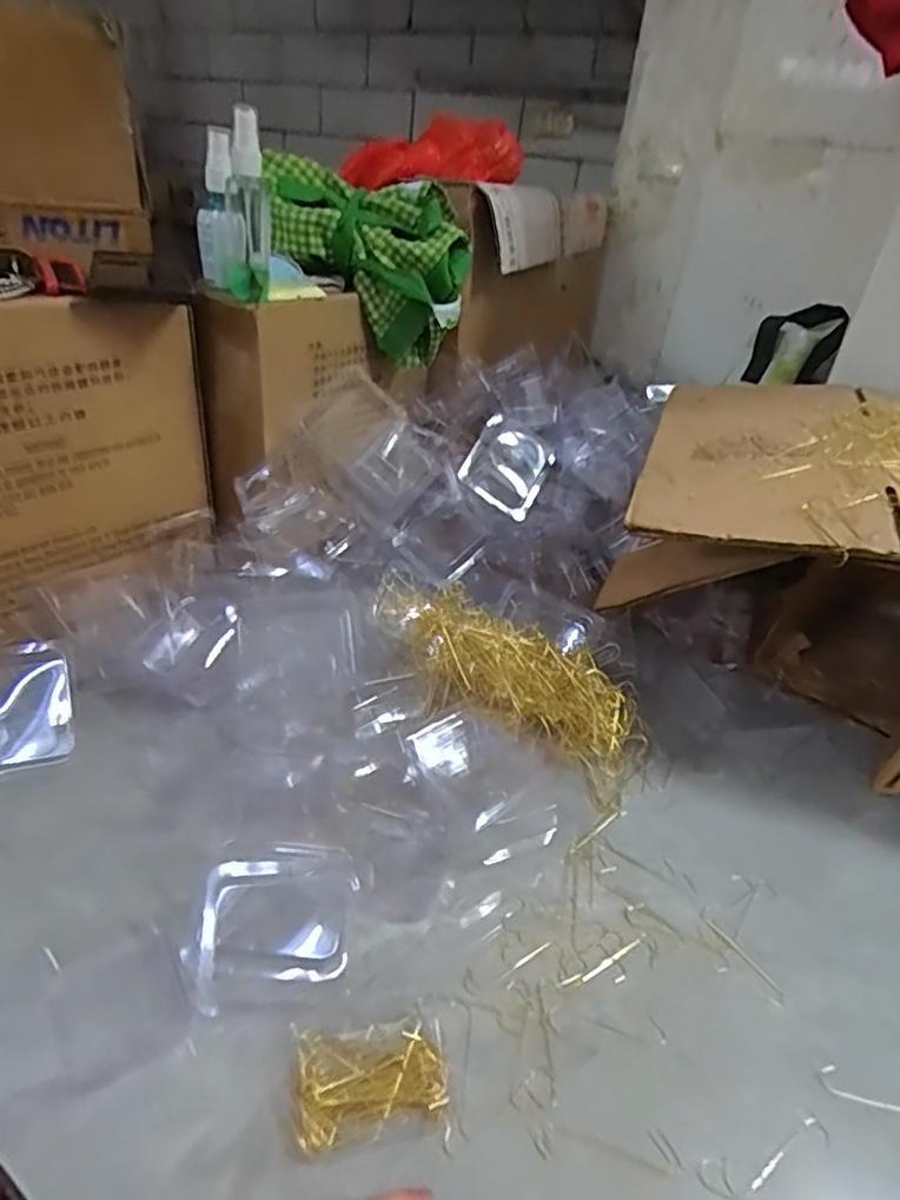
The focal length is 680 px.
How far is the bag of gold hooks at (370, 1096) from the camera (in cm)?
32.7
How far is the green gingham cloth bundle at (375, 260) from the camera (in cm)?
67.9
